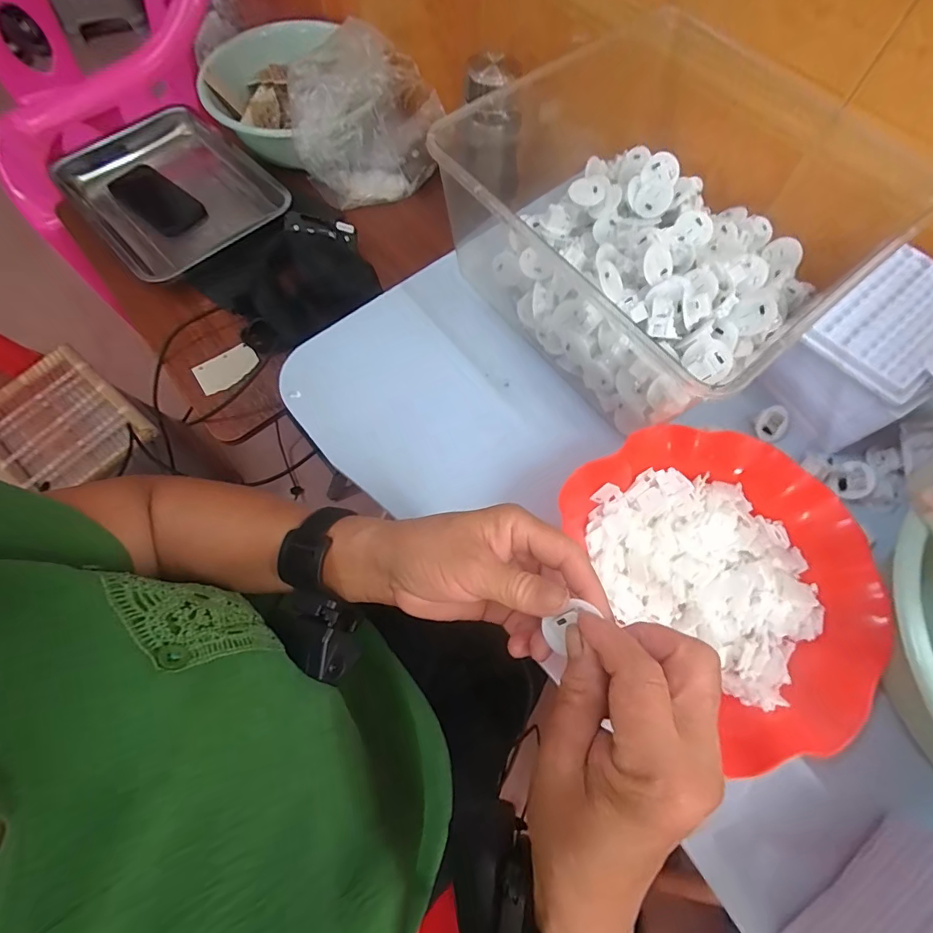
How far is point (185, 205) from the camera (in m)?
0.701
